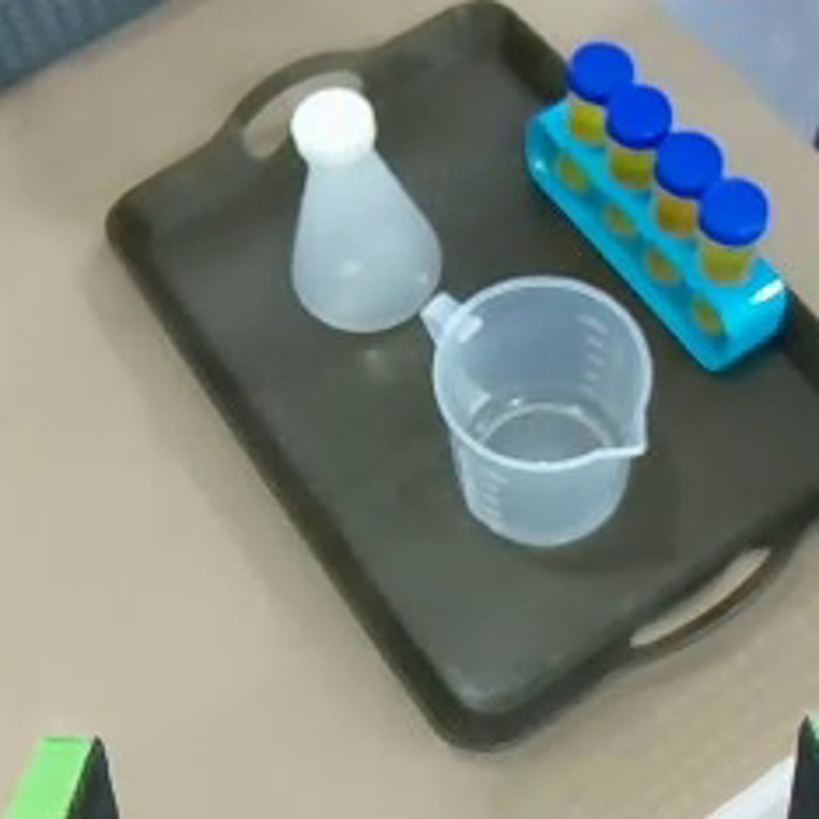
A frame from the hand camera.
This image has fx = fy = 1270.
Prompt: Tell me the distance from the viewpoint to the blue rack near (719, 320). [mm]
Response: The camera is 627mm from the blue rack near (719, 320).

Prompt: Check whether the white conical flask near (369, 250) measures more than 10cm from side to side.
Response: no

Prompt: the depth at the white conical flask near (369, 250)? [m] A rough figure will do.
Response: About 0.65m.

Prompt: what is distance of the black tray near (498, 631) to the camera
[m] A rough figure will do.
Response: About 0.62m.

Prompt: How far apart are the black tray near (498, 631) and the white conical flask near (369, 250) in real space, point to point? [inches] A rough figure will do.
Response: Looks like 8in.

